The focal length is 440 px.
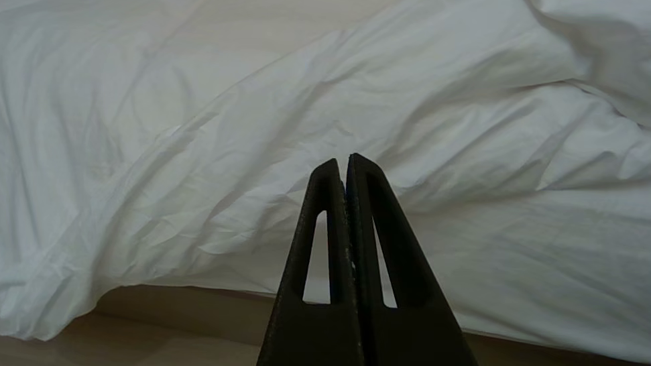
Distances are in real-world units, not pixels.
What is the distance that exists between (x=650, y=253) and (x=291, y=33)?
0.490 m

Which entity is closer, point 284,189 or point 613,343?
point 284,189

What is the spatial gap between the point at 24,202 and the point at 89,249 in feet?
0.561

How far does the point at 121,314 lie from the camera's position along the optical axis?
890 mm

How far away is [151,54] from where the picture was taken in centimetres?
55.9

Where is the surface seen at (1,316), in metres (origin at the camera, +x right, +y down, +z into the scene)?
(-0.361, 0.148, 0.468)

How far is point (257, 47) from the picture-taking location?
55.9 centimetres

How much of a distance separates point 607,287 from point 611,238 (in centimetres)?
6.7

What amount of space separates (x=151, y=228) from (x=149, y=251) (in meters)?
0.031

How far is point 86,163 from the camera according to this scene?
1.695 ft

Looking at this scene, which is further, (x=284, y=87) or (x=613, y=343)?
(x=613, y=343)

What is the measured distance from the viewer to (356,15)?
0.665 meters

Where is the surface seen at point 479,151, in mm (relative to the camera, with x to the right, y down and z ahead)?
(142, -30, 410)

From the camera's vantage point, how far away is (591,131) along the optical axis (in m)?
0.432

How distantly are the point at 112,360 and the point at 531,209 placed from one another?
0.802m

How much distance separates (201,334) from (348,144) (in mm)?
662

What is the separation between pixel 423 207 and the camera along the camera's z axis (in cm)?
43.5

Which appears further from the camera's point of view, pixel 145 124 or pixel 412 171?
pixel 145 124

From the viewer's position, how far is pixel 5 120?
0.531 m

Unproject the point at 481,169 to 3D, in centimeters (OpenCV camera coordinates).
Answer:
(14.7, -1.3, 41.6)

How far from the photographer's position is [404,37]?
37.7 cm
